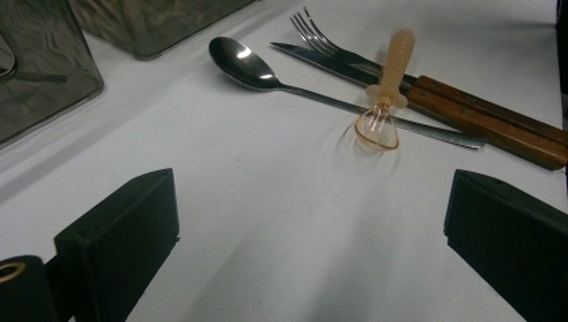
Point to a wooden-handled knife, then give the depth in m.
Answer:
[295, 50], 0.222 m

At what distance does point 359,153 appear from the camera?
0.556 feet

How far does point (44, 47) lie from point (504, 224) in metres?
0.198

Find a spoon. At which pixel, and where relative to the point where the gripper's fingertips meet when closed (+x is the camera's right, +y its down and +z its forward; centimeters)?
[243, 57], offset (-3.7, -7.6, 7.8)

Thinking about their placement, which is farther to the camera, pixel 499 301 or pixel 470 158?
pixel 470 158

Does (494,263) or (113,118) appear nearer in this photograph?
(494,263)

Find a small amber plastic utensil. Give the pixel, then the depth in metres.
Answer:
[385, 87], 0.188 metres

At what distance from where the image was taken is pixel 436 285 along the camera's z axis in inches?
4.97

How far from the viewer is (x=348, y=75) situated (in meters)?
0.207

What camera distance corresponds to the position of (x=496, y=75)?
0.777ft

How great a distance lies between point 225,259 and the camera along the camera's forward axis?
0.124 m

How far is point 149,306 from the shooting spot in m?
0.110

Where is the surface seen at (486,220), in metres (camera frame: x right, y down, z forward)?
(0.053, 0.016, 0.075)

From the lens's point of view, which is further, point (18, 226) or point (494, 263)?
point (18, 226)

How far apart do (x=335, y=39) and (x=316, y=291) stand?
20.5 cm

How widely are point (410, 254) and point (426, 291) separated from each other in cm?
1.7

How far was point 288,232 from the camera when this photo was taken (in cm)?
13.5

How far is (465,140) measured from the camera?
180mm

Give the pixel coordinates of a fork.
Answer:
[315, 35]

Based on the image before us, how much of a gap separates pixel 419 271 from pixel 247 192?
3.46 inches

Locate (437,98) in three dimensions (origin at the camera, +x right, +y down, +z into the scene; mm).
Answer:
(102, -41, 192)
